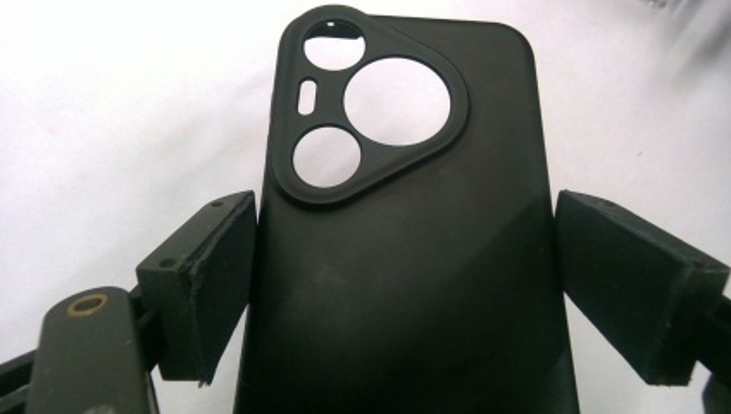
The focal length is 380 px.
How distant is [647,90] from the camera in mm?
233

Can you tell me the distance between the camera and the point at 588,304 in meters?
0.080

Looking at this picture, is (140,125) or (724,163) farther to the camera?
(724,163)

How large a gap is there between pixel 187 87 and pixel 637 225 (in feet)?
0.673

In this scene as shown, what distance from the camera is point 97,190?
17.1 centimetres

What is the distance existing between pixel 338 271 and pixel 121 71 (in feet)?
0.614

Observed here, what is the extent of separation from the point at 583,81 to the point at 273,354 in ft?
0.791

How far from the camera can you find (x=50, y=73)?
0.628 feet

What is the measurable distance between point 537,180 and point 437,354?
0.047 m

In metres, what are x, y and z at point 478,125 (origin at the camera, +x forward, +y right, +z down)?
(0.095, 0.029, -0.021)

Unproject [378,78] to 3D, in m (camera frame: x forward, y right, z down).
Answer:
(0.213, 0.007, -0.073)

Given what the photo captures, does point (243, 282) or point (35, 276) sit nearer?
point (243, 282)

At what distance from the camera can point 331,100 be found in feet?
0.317

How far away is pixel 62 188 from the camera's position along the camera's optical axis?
0.556 feet

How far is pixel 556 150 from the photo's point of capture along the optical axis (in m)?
0.208

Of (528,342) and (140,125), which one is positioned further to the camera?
(140,125)

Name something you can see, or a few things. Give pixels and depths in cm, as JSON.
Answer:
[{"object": "black phone case", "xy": [406, 214], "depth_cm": 8.8}]

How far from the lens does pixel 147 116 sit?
18.8cm
